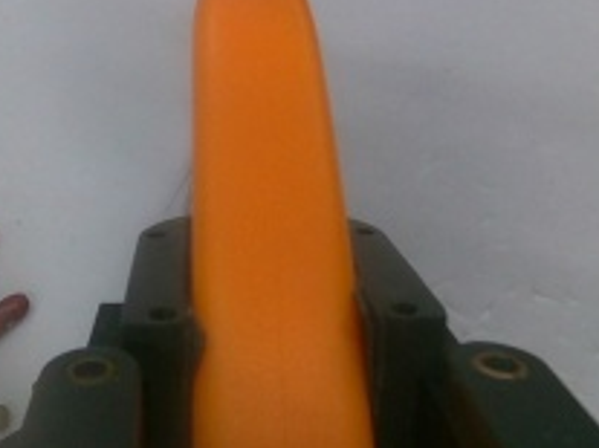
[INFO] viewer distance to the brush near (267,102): 9.7 centimetres
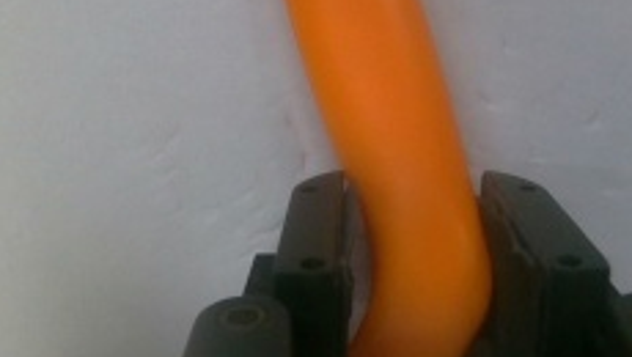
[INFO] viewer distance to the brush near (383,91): 8.8 centimetres
